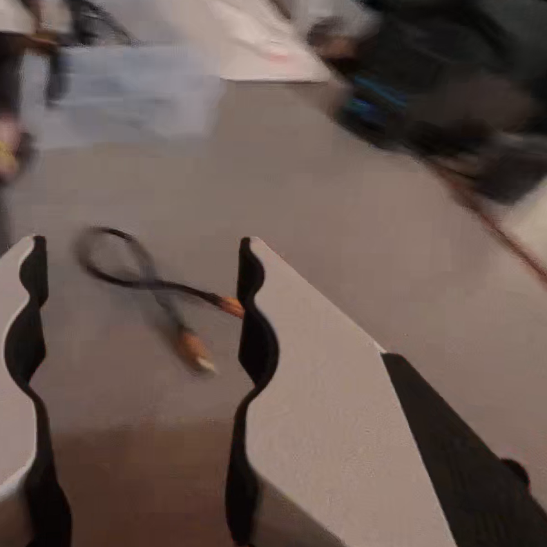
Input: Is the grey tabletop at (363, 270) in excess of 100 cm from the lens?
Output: No
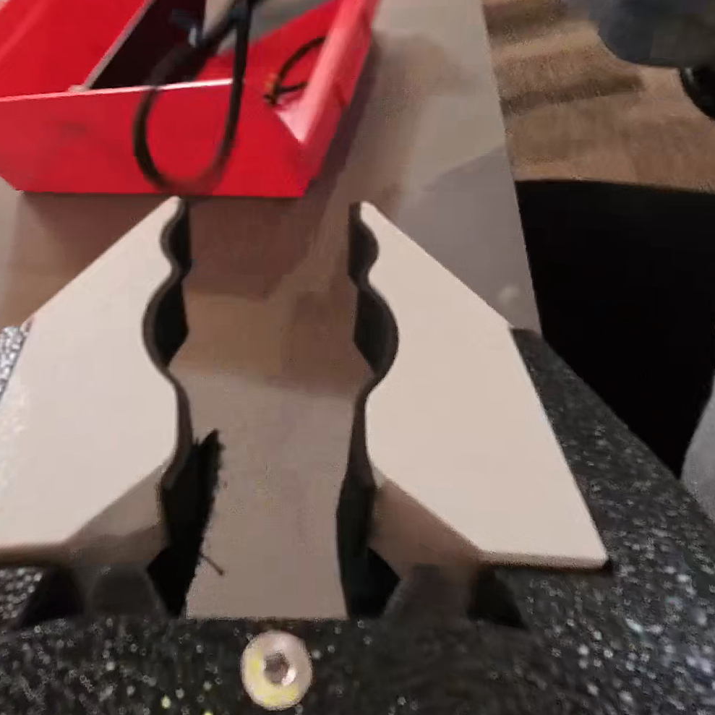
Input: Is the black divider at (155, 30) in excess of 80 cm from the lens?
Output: No
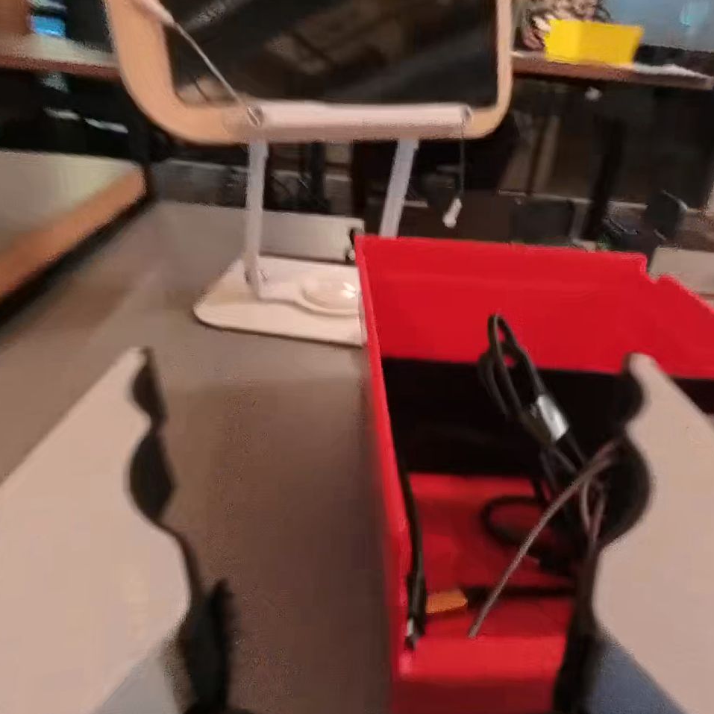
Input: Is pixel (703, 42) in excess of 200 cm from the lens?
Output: Yes
